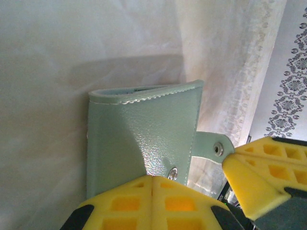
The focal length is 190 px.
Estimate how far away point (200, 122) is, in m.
0.174
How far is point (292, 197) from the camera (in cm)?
9.7
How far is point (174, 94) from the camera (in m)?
0.086
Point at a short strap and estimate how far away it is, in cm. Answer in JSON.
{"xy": [209, 146], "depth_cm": 13.5}
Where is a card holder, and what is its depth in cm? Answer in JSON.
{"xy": [144, 130], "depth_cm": 7.8}
